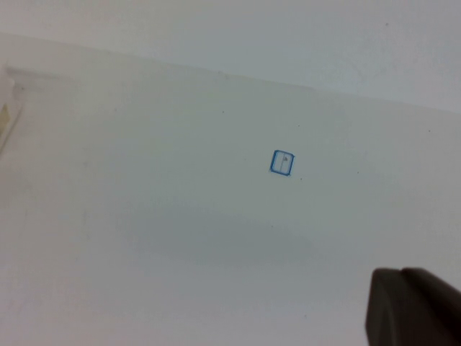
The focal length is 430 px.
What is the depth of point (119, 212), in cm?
45.0
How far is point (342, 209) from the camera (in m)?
0.498
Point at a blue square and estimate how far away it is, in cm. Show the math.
Location: (282, 158)
Opposite edges: (272, 160), (292, 165)
Span in pixels = sqrt((292 - 272)^2 + (165 - 160)^2) = 21 px
Physical span ≈ 2.4 cm
Distance = focal length * physical span / span in pixels = 430 * 2.4 / 21 = 49.1 cm
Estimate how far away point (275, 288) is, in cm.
42.7
